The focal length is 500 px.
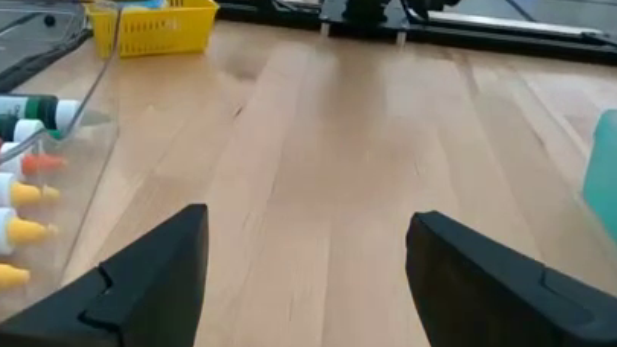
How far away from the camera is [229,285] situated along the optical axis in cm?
28.6

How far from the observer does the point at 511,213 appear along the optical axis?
0.38 m

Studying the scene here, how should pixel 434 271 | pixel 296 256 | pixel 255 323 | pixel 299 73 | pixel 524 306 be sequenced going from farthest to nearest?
1. pixel 299 73
2. pixel 296 256
3. pixel 255 323
4. pixel 434 271
5. pixel 524 306

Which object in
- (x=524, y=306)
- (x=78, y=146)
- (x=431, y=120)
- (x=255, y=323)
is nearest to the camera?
(x=524, y=306)

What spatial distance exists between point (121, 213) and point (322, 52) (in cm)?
39.1

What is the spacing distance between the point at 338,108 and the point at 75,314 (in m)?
0.45

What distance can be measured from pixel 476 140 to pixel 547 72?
258mm

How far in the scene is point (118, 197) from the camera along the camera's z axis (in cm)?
34.2

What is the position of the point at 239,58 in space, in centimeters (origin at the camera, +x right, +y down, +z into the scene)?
(-8.4, -14.0, 59.0)

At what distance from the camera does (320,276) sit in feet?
0.99

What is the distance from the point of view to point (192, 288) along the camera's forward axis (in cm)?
9.1

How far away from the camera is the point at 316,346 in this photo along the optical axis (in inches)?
10.22

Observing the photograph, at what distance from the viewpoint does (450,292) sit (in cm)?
8.7

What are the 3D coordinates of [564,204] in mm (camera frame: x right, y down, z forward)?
(195, 23, 400)

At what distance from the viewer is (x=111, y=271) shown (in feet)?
0.24

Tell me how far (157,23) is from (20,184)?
1.021ft

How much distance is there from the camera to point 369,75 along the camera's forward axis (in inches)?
23.12

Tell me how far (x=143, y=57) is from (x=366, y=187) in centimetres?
33.2

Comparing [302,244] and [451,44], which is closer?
[302,244]

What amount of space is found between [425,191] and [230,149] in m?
0.16

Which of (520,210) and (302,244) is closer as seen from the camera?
(302,244)

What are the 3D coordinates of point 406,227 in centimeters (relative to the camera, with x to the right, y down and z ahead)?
(6.6, 3.7, 35.2)

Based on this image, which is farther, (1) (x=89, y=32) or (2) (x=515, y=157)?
(1) (x=89, y=32)
